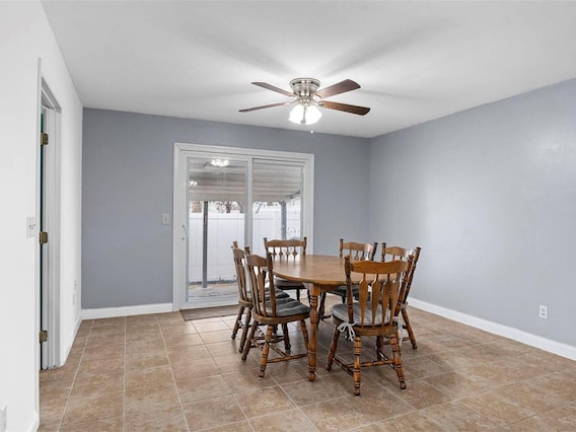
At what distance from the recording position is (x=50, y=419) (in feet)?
7.00

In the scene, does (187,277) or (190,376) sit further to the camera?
(187,277)

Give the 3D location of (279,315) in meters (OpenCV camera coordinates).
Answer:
(-0.06, 0.73, 2.73)

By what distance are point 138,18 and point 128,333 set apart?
279 cm

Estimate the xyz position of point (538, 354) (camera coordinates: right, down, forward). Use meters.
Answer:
(2.14, 1.18, 3.14)

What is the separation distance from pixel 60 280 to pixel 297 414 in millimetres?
2014

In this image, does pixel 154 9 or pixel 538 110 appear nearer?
pixel 154 9

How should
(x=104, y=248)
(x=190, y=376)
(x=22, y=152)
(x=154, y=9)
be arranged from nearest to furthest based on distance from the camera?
(x=22, y=152) < (x=154, y=9) < (x=190, y=376) < (x=104, y=248)

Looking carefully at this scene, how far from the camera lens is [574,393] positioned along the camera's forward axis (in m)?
2.44

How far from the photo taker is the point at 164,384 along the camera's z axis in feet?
8.42

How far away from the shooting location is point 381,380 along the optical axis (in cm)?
263

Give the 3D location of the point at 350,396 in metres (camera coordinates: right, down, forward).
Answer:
(0.41, 1.17, 2.41)

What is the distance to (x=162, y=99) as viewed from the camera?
150 inches

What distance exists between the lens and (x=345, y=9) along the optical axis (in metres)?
2.10

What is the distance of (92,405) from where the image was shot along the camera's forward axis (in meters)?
2.30

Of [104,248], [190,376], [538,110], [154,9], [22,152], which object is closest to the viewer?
[22,152]

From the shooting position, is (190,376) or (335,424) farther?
(190,376)

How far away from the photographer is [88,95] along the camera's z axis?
12.2 feet

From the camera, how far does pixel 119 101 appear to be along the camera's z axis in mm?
3912

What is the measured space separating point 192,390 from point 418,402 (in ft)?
4.80

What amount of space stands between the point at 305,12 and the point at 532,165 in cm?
257

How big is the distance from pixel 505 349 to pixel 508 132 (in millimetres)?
2038

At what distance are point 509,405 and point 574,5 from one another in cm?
237
